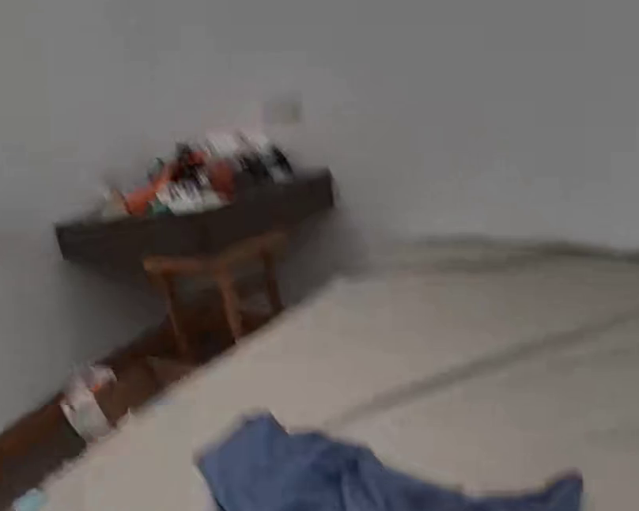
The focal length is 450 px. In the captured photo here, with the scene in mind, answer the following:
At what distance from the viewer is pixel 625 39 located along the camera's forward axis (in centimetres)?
92.3

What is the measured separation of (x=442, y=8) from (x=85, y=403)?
1543 mm

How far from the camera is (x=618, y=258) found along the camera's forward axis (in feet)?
3.180

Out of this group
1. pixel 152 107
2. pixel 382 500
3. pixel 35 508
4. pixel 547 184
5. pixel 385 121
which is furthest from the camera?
pixel 152 107

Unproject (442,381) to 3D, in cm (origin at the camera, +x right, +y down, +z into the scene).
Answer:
(17.2, 17.6, 59.8)

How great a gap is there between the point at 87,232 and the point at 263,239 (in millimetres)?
677

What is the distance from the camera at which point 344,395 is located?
0.613 metres

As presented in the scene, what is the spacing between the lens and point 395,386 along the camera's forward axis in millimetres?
610

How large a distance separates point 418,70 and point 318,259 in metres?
0.789

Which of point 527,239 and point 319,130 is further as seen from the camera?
point 319,130

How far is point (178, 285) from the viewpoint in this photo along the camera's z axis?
1472 millimetres

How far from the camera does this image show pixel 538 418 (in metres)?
0.483

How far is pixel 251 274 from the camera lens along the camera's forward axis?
5.298 ft

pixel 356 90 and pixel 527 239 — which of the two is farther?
pixel 356 90

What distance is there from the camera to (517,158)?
1.200 metres

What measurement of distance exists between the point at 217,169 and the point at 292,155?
0.439 meters

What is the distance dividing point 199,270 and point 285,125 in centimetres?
68.8

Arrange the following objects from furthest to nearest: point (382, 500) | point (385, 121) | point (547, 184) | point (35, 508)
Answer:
1. point (385, 121)
2. point (547, 184)
3. point (35, 508)
4. point (382, 500)

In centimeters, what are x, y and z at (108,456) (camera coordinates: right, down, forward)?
(-32.3, 27.2, 57.9)

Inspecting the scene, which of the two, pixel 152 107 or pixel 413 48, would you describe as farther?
pixel 152 107

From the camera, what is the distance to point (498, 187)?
126.0cm

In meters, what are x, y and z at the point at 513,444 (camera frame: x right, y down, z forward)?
(0.221, 0.215, 0.449)

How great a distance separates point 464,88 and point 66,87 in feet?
4.769
